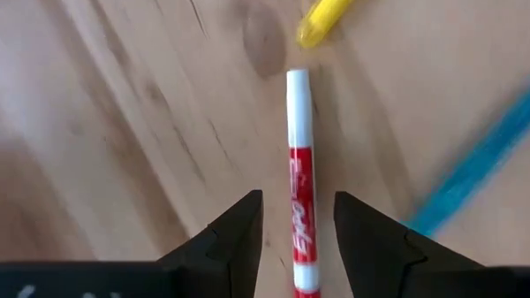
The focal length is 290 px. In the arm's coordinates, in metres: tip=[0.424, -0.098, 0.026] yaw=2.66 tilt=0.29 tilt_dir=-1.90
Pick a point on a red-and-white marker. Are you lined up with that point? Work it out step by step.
Red-and-white marker: at (301, 219)
Going straight down, the gripper lands at: (303, 203)
Offset right in the picture ≈ -0.001 m
Offset up in the picture ≈ -0.007 m
Picture right, in the arm's axes = (cos(yaw), sin(yaw)) = (cos(2.66), sin(2.66)) = (-0.886, 0.463)
Picture up, in the arm's axes = (-sin(yaw), cos(yaw)) = (-0.463, -0.886)
Move = offset right · picture right + offset up · picture up = -0.001 · (-0.886, 0.463) + (-0.007) · (-0.463, -0.886) = (0.004, 0.006) m
Goal = tip + move = (0.424, -0.098) + (0.004, 0.006) = (0.428, -0.092) m
Distance to move = √(0.004² + 0.006²) = 0.007 m
Lined up (within 0.02 m)? 0.007 < 0.02, so yes
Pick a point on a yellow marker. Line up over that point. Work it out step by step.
Yellow marker: at (329, 19)
Going straight down, the gripper lands at: (303, 203)
Offset right in the picture ≈ 0.009 m
Offset up in the picture ≈ 0.069 m
Picture right, in the arm's axes = (cos(yaw), sin(yaw)) = (cos(2.66), sin(2.66)) = (-0.886, 0.463)
Picture up, in the arm's axes = (-sin(yaw), cos(yaw)) = (-0.463, -0.886)
Move = offset right · picture right + offset up · picture up = 0.009 · (-0.886, 0.463) + 0.069 · (-0.463, -0.886) = (-0.040, -0.057) m
Goal = tip + move = (0.424, -0.098) + (-0.040, -0.057) = (0.384, -0.155) m
Distance to move = √((-0.040)² + (-0.057)²) = 0.070 m
Lined up already (within 0.02 m)? 0.070 ≥ 0.02, so no
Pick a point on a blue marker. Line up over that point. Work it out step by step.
Blue marker: at (474, 175)
Going straight down, the gripper lands at: (303, 203)
Offset right in the picture ≈ 0.068 m
Offset up in the picture ≈ 0.011 m
Picture right, in the arm's axes = (cos(yaw), sin(yaw)) = (cos(2.66), sin(2.66)) = (-0.886, 0.463)
Picture up, in the arm's axes = (-sin(yaw), cos(yaw)) = (-0.463, -0.886)
Move = offset right · picture right + offset up · picture up = 0.068 · (-0.886, 0.463) + 0.011 · (-0.463, -0.886) = (-0.065, 0.022) m
Goal = tip + move = (0.424, -0.098) + (-0.065, 0.022) = (0.359, -0.076) m
Distance to move = √((-0.065)² + 0.022²) = 0.069 m
Lined up already (within 0.02 m)? 0.069 ≥ 0.02, so no
